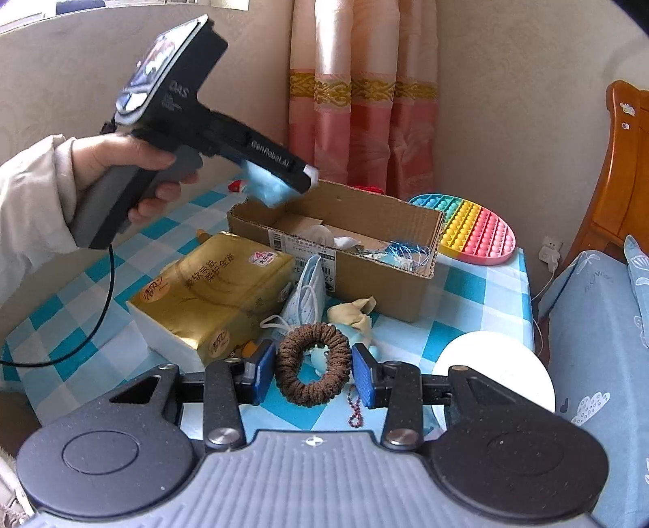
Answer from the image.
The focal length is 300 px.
**Question:** Compare the depth of the spot at x=334, y=28 and the spot at x=355, y=277; which is closer to the camera?
**Answer:** the spot at x=355, y=277

**Question:** Compared with the spot at x=391, y=441, is the spot at x=377, y=169 closer to the camera?
**Answer:** no

**Question:** hey which is further back, the spot at x=506, y=242 or the spot at x=97, y=128
**Answer:** the spot at x=506, y=242

